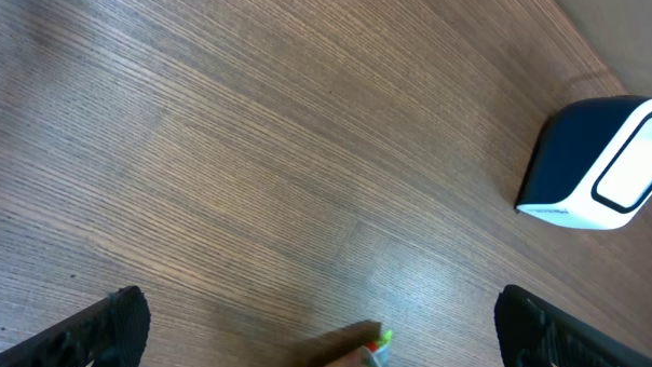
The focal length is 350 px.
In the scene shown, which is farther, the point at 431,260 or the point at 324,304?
the point at 431,260

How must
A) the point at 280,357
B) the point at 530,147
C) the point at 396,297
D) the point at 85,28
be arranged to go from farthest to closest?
the point at 530,147
the point at 396,297
the point at 280,357
the point at 85,28

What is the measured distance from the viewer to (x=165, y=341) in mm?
241

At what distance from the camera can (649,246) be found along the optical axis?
45.1cm

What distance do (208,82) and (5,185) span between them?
5.16 inches

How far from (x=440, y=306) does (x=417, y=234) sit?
0.078m

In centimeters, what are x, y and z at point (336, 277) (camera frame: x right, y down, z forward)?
(0.8, 7.7, 28.5)

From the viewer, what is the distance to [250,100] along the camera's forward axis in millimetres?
245

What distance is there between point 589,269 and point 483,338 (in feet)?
0.558

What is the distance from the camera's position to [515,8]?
0.325 meters

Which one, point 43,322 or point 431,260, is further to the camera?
point 431,260

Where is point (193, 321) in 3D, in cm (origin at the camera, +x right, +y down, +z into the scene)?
(-9.4, 9.7, 24.7)

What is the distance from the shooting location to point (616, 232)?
1.384ft

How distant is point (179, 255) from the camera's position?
0.783ft

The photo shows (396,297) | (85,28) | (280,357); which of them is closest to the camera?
(85,28)

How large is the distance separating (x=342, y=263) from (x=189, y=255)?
0.387 feet

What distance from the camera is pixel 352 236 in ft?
0.942

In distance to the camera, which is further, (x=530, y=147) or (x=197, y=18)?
(x=530, y=147)

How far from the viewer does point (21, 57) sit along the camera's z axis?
0.196 meters

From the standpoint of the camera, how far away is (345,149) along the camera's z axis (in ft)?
0.907

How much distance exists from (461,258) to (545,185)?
0.101 metres

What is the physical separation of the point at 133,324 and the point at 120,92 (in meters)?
0.175

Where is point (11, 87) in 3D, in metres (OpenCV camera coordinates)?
(-0.178, -0.054, 0.195)
